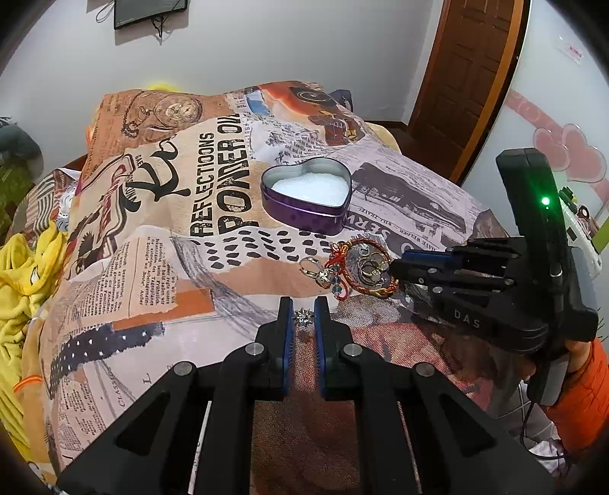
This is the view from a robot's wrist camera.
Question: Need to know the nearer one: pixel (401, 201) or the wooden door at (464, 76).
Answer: pixel (401, 201)

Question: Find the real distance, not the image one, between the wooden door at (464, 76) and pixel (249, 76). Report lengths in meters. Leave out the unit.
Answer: 1.62

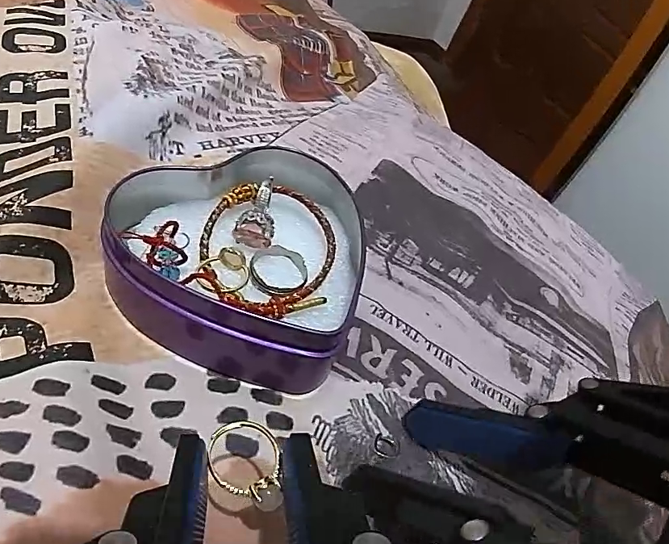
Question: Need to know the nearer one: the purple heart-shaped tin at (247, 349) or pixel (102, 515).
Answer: pixel (102, 515)

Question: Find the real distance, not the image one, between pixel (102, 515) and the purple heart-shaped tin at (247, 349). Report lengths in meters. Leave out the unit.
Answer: 0.07

